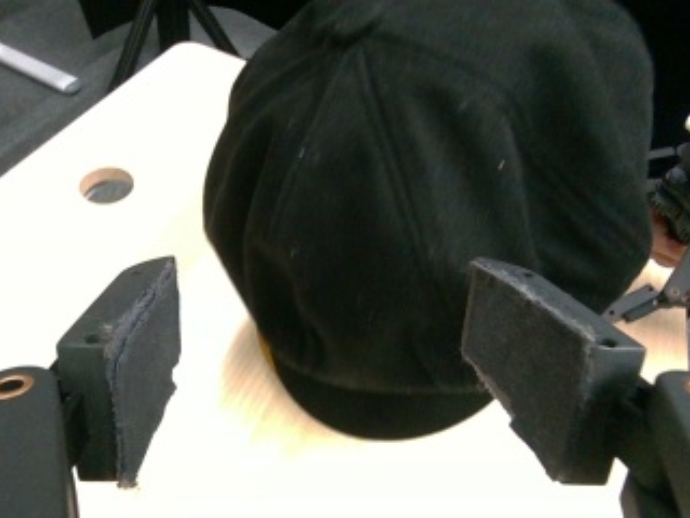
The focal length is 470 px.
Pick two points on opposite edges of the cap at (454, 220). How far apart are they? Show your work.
Physical size ≈ 19.1 cm
Edge pixels: (203, 220), (650, 220)
Size in the image = 650 - 203 = 447 px
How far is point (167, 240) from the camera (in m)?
0.41
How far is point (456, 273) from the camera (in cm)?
16.3
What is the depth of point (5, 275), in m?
0.37
